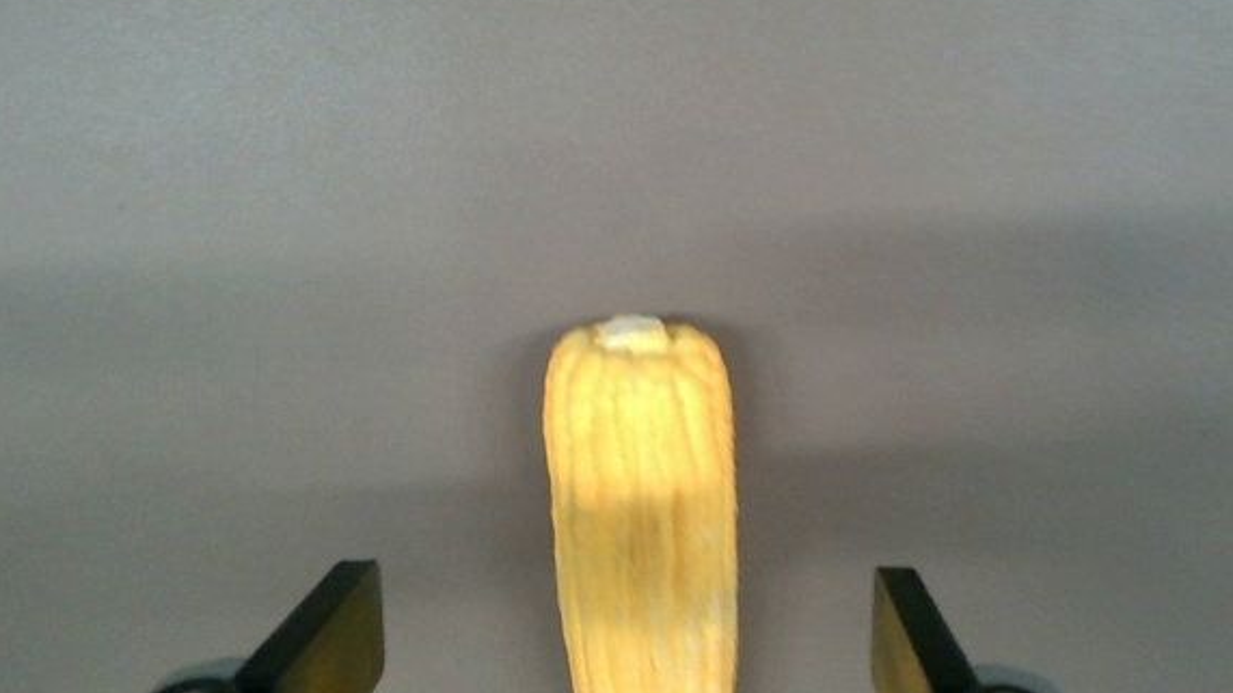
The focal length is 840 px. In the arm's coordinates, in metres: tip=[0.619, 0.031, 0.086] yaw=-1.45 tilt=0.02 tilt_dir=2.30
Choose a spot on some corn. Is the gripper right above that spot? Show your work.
Corn: at (642, 517)
Spot straight below the gripper: (648, 496)
Offset right in the picture ≈ -0.002 m
Offset up in the picture ≈ -0.006 m
Picture right, in the arm's axes = (cos(yaw), sin(yaw)) = (cos(-1.45), sin(-1.45)) = (0.121, -0.993)
Picture up, in the arm's axes = (-sin(yaw), cos(yaw)) = (0.993, 0.121)
Move = offset right * picture right + offset up * picture up = -0.002 * (0.121, -0.993) + (-0.006) * (0.993, 0.121) = (-0.006, 0.001) m
Target = tip + move = (0.619, 0.031) + (-0.006, 0.001) = (0.613, 0.032) m
Length of the move = sqrt((-0.006)^2 + 0.001^2) = 0.006 m
Lined up (within 0.02 m)? 0.006 < 0.02, so yes
